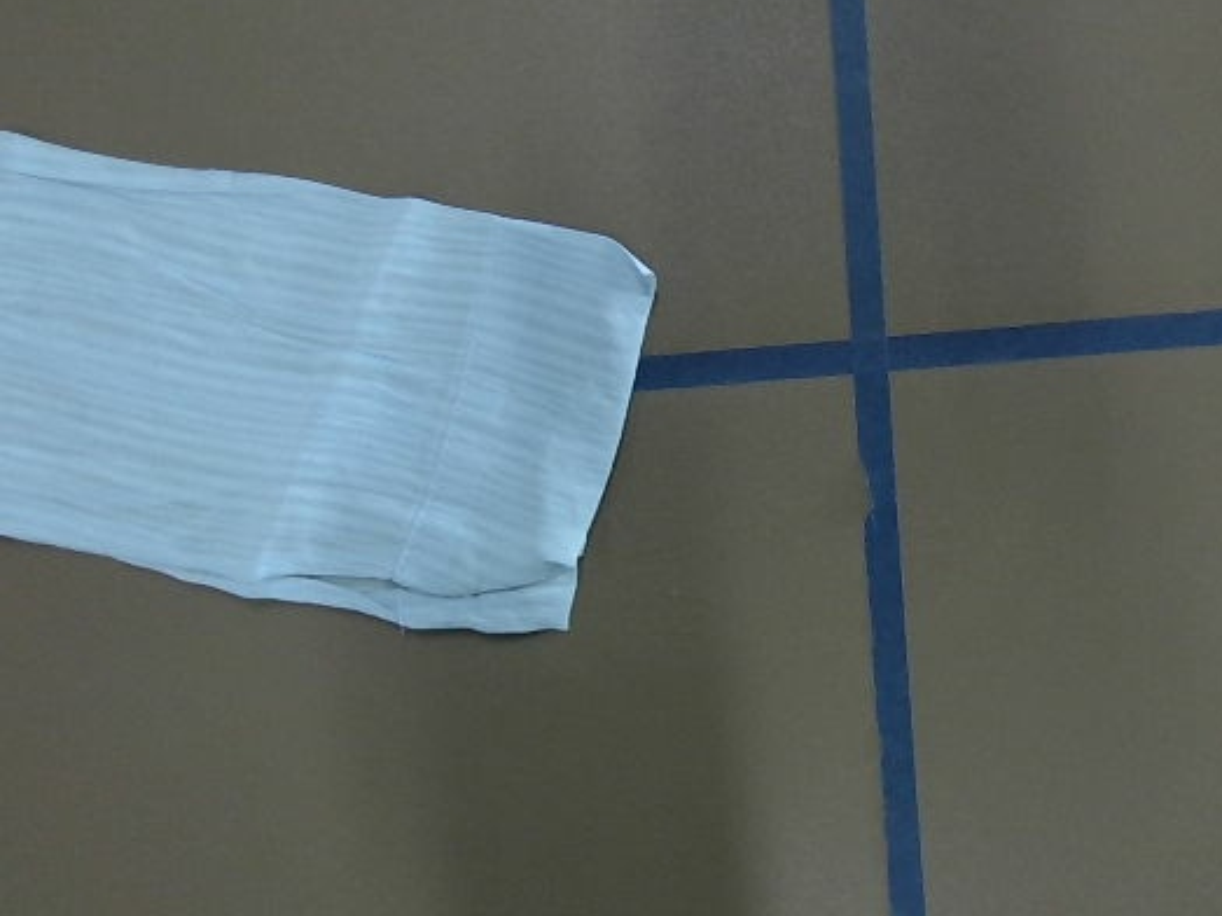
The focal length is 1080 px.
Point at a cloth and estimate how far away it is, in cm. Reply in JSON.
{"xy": [293, 389], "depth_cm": 31.7}
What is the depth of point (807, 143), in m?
0.31
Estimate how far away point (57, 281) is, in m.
0.32
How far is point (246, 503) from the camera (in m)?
0.32
